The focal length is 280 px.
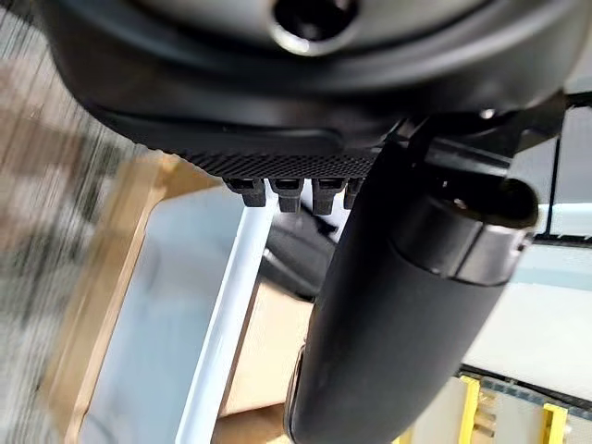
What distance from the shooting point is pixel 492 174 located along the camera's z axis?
52 mm

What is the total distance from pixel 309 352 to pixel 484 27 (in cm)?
7.1

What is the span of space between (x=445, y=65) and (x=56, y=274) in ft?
2.257

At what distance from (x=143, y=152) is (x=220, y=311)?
1.229 feet

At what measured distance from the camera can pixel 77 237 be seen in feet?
1.738

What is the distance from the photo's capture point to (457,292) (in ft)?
0.167

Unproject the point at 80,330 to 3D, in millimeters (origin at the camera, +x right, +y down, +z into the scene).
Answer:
(-362, 156, 446)

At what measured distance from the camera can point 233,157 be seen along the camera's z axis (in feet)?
0.255

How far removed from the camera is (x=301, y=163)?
81 mm

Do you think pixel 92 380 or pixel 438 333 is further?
pixel 92 380

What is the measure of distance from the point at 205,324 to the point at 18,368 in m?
0.502

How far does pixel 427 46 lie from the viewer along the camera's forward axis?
4.2 cm

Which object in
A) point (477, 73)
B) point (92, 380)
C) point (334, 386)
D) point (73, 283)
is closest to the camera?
point (477, 73)

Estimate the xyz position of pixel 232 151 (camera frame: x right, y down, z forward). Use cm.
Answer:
(-1.8, -1.9, 6.5)

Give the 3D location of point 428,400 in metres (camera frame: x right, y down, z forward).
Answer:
(0.028, 0.039, 0.066)

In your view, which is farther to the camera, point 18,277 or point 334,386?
point 18,277

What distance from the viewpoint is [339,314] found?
6.1 cm

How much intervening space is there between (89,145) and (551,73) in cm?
68.8

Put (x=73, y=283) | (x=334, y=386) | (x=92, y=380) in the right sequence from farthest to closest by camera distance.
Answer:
(x=73, y=283), (x=92, y=380), (x=334, y=386)

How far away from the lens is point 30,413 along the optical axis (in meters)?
0.506

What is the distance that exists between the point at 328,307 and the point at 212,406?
0.797 ft

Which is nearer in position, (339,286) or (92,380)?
(339,286)

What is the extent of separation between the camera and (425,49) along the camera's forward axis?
0.043 metres
